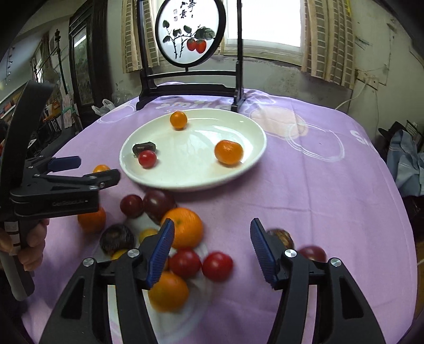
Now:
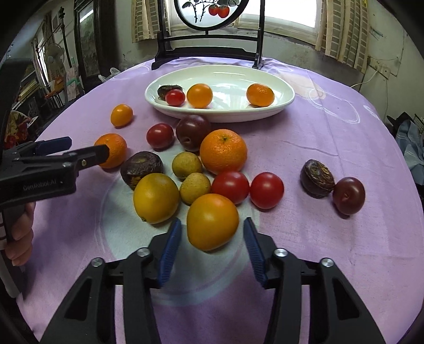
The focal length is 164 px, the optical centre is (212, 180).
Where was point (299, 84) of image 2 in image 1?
[279, 120]
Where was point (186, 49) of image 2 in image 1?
[168, 87]
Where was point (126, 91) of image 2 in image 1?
[109, 140]
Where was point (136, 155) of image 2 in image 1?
[111, 228]
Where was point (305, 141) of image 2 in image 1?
[273, 199]
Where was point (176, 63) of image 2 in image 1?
[159, 101]
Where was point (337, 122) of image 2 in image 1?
[316, 164]
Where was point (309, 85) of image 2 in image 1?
[291, 119]
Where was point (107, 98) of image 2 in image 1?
[93, 146]
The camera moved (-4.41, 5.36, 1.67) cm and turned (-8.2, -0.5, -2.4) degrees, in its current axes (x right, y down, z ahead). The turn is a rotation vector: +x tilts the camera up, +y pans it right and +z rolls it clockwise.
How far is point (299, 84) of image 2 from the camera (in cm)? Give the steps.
Same point in image 1: (279, 120)
Lens distortion: too large to triangulate
Depth ~ 32.2 cm
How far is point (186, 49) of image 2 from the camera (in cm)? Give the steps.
Same point in image 1: (168, 87)
Lens distortion: too large to triangulate
Depth ~ 42.4 cm
